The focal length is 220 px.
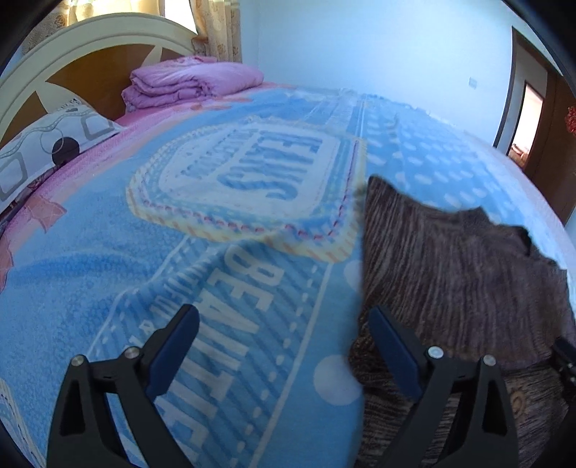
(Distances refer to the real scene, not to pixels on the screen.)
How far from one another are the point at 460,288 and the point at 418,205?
11.2cm

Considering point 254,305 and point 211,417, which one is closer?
point 211,417

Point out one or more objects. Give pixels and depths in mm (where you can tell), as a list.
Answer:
- folded pink quilt [190,83]: 568 mm
- headboard [90,39]
- patterned pillow [47,143]

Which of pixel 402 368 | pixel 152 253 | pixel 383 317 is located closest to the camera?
pixel 402 368

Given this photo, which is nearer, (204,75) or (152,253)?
(152,253)

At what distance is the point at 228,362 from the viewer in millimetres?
106

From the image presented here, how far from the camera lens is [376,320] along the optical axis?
0.317 ft

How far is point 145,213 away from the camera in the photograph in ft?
0.62

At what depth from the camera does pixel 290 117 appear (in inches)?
16.02

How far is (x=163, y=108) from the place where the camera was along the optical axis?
578 mm

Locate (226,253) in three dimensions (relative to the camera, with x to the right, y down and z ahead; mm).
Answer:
(-39, 6, 151)

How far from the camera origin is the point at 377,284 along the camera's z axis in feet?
0.46

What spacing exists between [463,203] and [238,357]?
0.34 meters

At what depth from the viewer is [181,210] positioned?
0.19 meters

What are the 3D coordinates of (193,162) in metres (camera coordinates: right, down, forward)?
(-0.120, -0.113, 0.267)

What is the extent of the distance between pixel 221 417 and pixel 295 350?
57mm

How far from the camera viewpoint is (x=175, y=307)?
0.13 m

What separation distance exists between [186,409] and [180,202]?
7.22 inches
